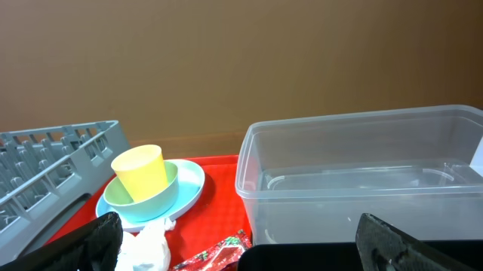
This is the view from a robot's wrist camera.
Operator: With respect to the bowl at (x=141, y=211), what is the relative position of the yellow cup at (x=138, y=165) along the camera's left/right, up/down and forward/back axes? (in centimetres) Use signs: + is left and up and forward. Return JSON.
Robot: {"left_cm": 0.5, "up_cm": 6.5, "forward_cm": 0.2}
Operator: If the gripper's fingertips can travel only 16 centimeters, is the pale blue plate at (x=190, y=172) out of reach? Return JSON.
Robot: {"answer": true}
